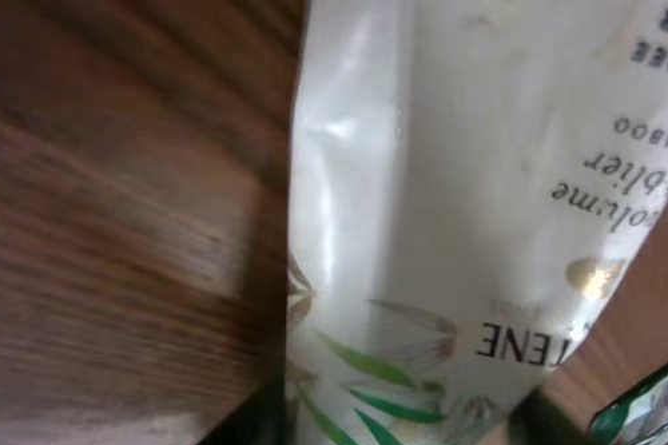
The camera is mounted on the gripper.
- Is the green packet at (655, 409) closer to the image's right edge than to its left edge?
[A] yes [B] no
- A
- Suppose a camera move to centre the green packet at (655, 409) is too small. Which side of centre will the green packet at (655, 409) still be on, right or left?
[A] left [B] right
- B
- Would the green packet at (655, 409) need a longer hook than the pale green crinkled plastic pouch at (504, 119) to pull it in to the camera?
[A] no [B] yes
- B
